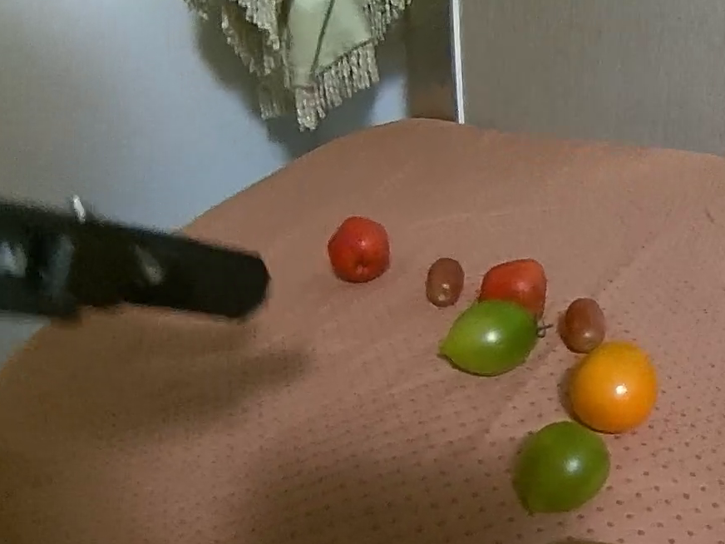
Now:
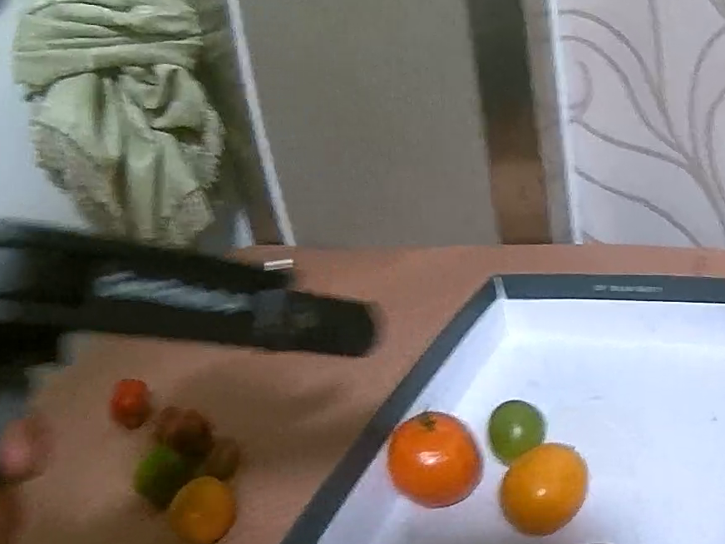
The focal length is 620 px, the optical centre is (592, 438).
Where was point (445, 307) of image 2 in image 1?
out of view
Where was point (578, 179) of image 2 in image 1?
out of view
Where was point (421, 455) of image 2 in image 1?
out of view
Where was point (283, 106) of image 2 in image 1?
out of view
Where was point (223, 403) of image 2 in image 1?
hidden
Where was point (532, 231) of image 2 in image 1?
out of view
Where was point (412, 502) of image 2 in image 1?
out of view
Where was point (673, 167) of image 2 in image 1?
out of view
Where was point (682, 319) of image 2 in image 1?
out of view
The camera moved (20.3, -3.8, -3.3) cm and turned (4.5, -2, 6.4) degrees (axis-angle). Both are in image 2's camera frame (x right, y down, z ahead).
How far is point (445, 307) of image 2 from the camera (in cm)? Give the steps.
Same point in image 1: out of view, so can't triangulate
Estimated depth: about 41.9 cm
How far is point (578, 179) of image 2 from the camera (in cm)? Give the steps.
Same point in image 1: out of view, so can't triangulate
Estimated depth: about 56.2 cm
